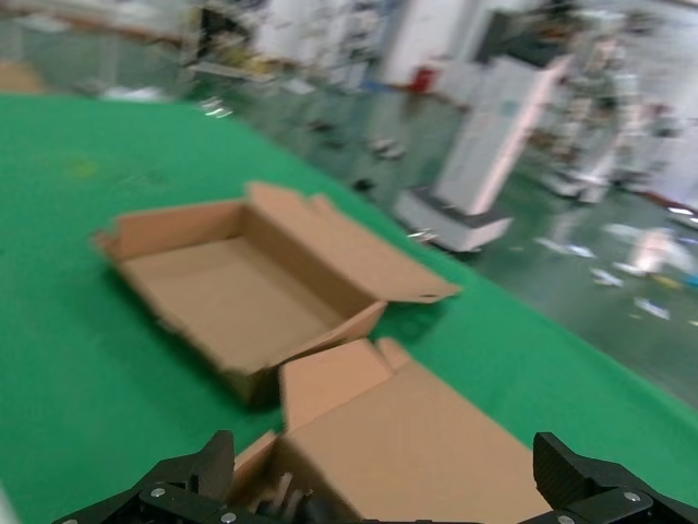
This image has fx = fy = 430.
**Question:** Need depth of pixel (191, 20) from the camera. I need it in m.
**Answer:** roughly 4.13 m

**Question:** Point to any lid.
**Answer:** (425, 438)

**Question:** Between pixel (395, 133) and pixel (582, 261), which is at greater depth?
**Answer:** pixel (395, 133)

